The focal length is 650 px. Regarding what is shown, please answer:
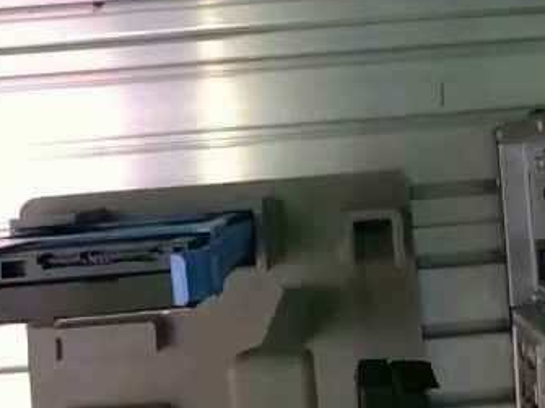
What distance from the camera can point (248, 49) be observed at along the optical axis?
1.213 ft

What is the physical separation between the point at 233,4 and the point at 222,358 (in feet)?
0.66

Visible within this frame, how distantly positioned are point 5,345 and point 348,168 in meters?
0.22

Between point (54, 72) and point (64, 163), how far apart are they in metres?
0.05

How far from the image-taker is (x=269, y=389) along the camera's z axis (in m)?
0.36

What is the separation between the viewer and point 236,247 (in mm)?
285

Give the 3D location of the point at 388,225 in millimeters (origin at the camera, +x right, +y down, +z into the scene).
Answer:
(61, 11, 340)

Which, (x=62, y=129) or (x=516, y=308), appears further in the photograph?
(x=62, y=129)

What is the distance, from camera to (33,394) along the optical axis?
381 millimetres

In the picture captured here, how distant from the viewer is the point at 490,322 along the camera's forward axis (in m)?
0.37

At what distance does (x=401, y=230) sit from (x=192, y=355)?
137 millimetres

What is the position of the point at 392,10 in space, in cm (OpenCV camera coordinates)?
(6.9, -11.2, 36.0)

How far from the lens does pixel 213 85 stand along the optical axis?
1.224 feet

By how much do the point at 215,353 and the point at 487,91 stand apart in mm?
212

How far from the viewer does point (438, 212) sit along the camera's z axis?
36.3 centimetres

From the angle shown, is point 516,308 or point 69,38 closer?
point 516,308

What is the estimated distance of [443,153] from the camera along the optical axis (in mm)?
361

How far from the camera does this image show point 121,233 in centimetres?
26.3

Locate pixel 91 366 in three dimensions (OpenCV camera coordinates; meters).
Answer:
(-0.097, 0.088, 0.376)

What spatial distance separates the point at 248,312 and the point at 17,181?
0.500ft
